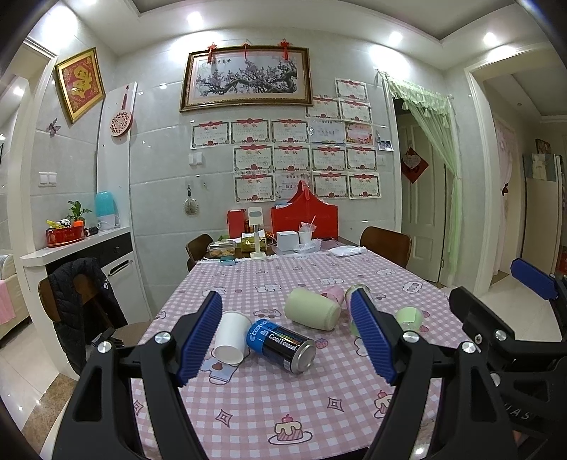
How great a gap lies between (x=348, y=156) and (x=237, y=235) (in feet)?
3.185

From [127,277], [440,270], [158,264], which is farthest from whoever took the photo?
[440,270]

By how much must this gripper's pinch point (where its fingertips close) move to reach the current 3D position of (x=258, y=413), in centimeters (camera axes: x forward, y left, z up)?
(9.8, 3.6, -21.1)

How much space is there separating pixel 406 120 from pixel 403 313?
252.3cm

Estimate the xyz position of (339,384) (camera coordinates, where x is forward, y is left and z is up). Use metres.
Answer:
(0.278, -0.085, -0.232)

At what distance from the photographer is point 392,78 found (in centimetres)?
138.5

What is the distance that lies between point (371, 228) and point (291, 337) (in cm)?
106.6

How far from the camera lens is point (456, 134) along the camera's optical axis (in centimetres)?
155.4

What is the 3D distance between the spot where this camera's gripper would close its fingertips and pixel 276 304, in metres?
0.452

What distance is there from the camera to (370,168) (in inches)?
60.11

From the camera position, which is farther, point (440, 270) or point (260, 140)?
point (440, 270)

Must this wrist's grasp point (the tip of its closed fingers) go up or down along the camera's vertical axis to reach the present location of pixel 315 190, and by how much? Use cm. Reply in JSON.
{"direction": "up", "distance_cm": 35.6}

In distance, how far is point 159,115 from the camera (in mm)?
1235

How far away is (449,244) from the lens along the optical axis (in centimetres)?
183.0

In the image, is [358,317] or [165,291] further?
[165,291]

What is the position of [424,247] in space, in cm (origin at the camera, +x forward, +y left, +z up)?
(214.2, -159.6, -12.7)

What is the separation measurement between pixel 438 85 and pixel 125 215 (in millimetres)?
3199

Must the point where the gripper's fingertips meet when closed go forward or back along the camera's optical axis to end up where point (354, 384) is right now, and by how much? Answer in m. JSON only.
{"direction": "forward", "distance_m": 0.142}

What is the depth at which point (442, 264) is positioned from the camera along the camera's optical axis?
1.969m

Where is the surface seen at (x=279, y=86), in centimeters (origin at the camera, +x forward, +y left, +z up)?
(131.3, 4.3, 108.6)

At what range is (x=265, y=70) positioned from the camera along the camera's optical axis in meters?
1.273

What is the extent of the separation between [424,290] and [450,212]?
1.884 m

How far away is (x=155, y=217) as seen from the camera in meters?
1.367

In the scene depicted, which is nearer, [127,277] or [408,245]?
[408,245]

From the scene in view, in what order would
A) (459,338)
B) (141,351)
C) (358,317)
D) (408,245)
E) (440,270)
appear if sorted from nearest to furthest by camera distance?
(141,351) → (358,317) → (459,338) → (408,245) → (440,270)

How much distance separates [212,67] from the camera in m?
1.209

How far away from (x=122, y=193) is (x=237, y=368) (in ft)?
5.120
